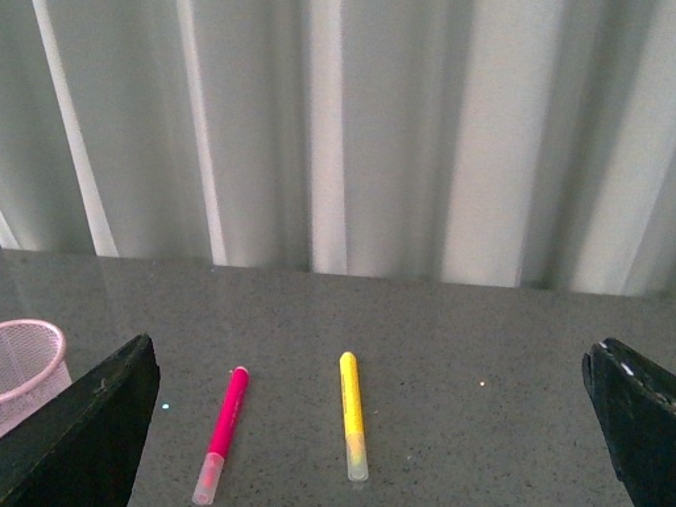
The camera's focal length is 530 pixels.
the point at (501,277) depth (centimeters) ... 64.4
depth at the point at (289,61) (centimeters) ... 57.5
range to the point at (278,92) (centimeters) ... 59.2
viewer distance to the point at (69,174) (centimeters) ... 68.0
